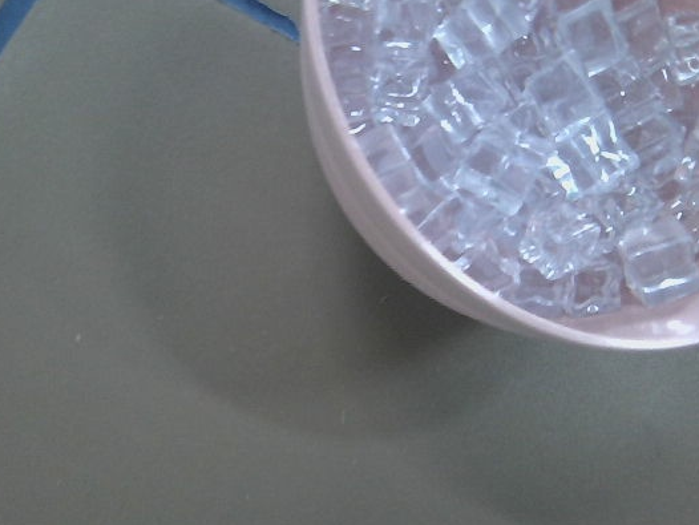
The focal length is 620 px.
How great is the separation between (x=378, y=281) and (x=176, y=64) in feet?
0.410

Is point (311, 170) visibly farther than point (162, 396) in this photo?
Yes

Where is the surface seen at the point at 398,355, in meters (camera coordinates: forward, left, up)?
(0.249, -0.020, -0.038)

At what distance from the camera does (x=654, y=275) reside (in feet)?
0.739

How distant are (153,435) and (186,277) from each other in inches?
2.37

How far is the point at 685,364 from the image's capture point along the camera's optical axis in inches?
11.24

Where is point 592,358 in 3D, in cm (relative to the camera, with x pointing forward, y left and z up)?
(27.3, -10.6, -4.2)

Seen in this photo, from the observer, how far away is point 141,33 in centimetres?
26.1

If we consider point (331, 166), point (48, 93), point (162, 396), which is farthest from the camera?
point (48, 93)

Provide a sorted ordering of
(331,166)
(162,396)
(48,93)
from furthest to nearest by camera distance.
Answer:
(48,93)
(162,396)
(331,166)

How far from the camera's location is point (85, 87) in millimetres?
248

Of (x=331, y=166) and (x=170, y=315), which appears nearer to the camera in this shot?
(x=331, y=166)

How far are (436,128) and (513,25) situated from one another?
0.051 meters

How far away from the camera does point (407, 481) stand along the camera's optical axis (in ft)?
0.775

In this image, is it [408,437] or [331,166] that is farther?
[408,437]

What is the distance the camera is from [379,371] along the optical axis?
24.6 cm

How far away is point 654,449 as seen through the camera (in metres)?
0.268

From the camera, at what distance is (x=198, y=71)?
26.3cm

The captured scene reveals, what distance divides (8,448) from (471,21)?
222mm

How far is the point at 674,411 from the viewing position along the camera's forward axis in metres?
0.276

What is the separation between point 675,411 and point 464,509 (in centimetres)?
11.0

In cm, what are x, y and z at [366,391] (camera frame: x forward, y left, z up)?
(24.2, -0.6, -5.1)

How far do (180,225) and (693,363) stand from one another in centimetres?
23.6
